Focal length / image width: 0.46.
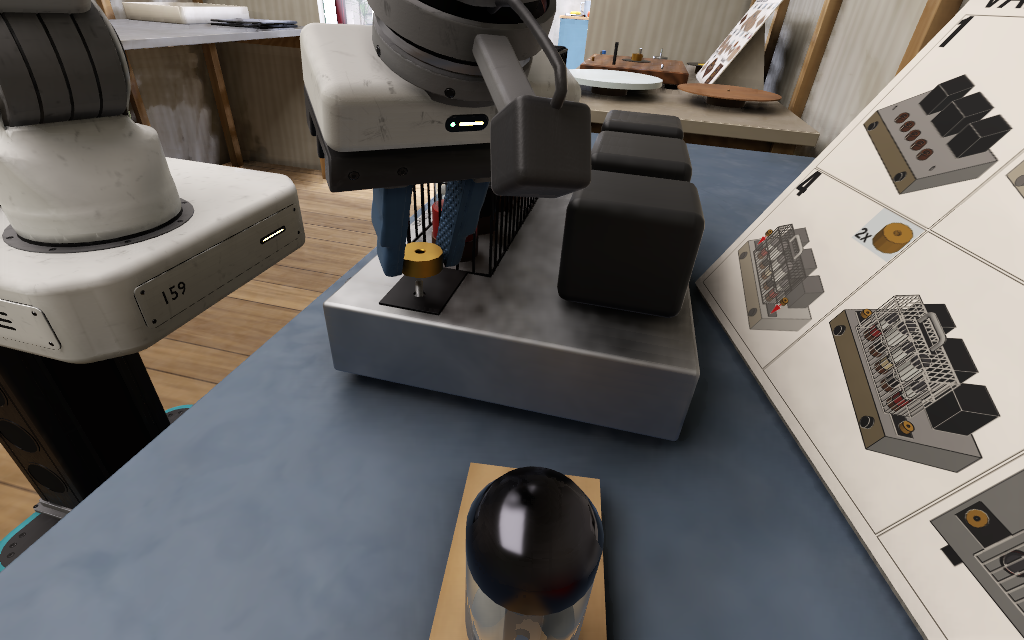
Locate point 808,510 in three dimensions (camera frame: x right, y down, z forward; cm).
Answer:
(16.6, 10.7, 27.6)

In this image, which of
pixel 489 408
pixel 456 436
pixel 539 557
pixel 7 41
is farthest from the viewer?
pixel 7 41

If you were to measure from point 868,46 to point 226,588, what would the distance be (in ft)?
4.462

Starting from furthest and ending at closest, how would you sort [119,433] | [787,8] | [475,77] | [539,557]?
[787,8]
[119,433]
[475,77]
[539,557]

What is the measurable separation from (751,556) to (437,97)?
26.2 cm

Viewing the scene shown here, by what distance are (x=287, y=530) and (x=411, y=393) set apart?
11.4 cm

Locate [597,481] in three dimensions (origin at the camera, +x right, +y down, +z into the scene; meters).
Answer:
(0.046, 0.086, 0.262)

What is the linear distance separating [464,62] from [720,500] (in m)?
0.257

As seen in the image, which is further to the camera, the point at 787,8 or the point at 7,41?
the point at 787,8

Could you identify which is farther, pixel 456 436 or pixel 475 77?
pixel 456 436

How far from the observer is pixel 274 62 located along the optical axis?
283.2cm

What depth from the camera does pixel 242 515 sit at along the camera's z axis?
25.4 cm

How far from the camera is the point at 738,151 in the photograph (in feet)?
3.216

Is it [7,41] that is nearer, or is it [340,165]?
[340,165]

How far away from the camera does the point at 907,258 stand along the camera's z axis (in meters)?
0.307

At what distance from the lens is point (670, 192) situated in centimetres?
30.6

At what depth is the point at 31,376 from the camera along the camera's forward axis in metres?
0.631

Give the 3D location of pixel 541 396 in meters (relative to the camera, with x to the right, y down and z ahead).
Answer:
(0.018, 0.047, 0.304)

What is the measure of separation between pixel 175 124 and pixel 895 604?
136.38 inches

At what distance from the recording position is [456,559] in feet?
0.727

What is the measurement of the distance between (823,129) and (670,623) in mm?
1308

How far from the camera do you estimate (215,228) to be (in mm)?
543

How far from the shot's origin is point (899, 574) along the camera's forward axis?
9.29 inches
